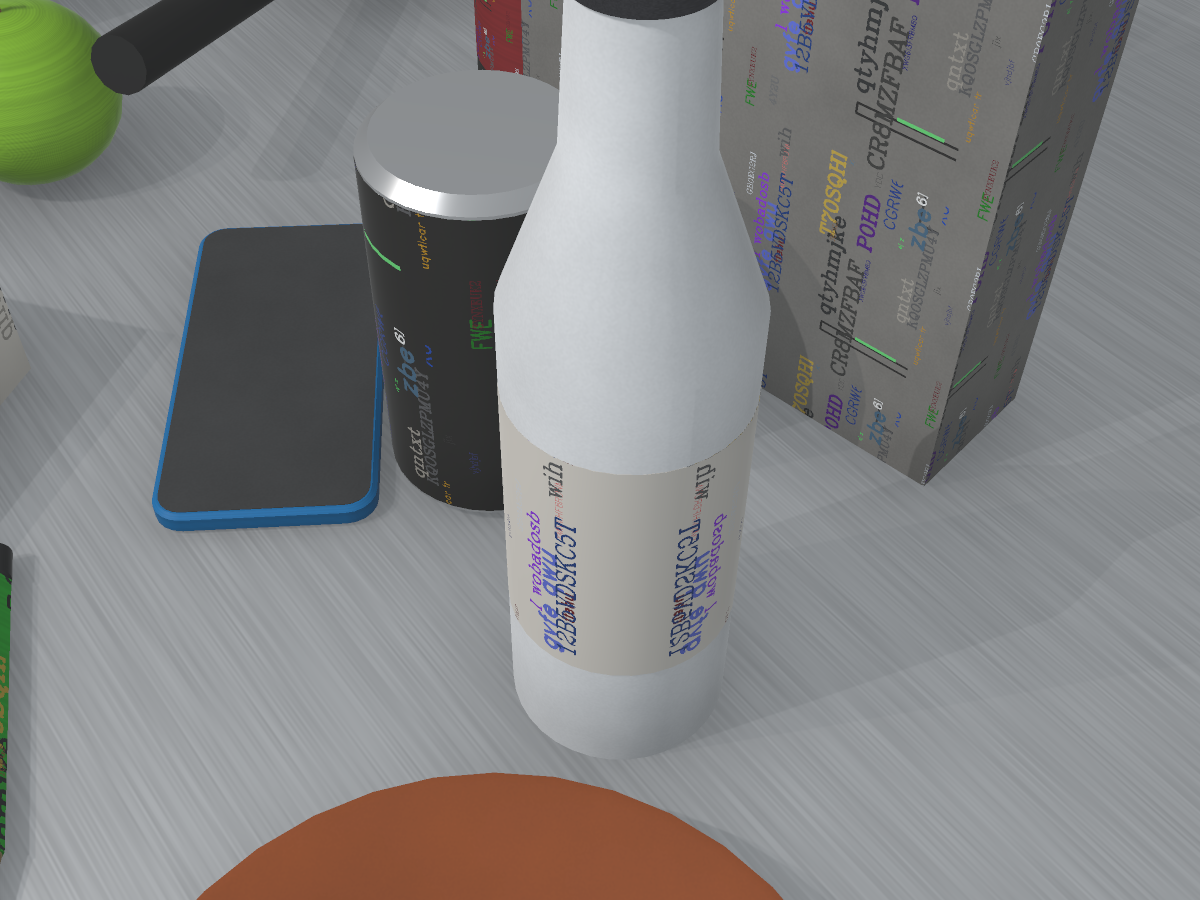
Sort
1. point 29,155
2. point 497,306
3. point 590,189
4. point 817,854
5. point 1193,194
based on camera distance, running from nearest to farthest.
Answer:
1. point 590,189
2. point 497,306
3. point 817,854
4. point 29,155
5. point 1193,194

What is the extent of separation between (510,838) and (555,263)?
15.2cm

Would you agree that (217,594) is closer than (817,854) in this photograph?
No

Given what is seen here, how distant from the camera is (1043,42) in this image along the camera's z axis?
1.133 feet

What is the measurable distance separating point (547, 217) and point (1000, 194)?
149 mm

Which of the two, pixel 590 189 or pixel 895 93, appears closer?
pixel 590 189

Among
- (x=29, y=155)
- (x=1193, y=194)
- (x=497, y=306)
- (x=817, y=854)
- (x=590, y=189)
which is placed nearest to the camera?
(x=590, y=189)

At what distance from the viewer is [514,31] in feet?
1.725

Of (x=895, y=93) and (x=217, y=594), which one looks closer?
(x=895, y=93)

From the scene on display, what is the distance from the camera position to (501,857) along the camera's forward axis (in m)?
0.356

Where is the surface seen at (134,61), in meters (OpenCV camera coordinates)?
(-0.163, -0.136, 0.503)

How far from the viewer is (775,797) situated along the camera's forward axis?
0.384m

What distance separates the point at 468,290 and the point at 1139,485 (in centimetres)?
23.0

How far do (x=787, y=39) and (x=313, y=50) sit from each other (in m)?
0.303

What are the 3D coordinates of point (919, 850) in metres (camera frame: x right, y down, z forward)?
(0.083, 0.104, 0.374)

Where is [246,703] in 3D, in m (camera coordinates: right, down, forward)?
(-0.099, 0.071, 0.402)

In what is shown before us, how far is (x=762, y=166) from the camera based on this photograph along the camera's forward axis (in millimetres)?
432

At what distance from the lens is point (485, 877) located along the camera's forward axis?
355 mm

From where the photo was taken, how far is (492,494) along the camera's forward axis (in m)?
0.440

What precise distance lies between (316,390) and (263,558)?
6.6 centimetres

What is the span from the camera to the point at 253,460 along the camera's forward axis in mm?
454

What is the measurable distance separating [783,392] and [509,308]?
0.201 m

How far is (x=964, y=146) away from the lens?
0.376 metres
